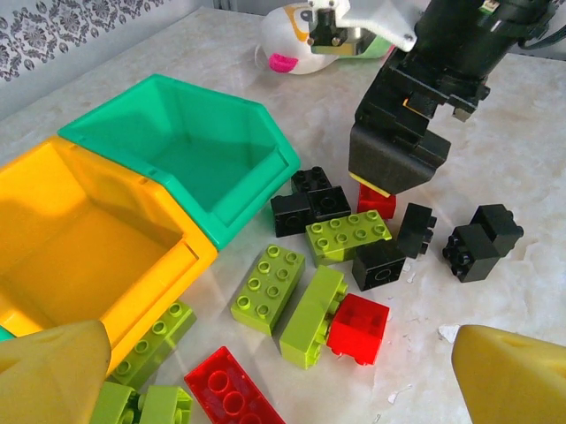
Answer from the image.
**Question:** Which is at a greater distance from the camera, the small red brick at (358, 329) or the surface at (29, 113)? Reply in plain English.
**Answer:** The surface at (29, 113) is further.

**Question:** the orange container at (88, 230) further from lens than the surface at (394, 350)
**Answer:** yes

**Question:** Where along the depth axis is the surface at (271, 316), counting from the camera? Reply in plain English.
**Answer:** Looks like 0.243 meters.

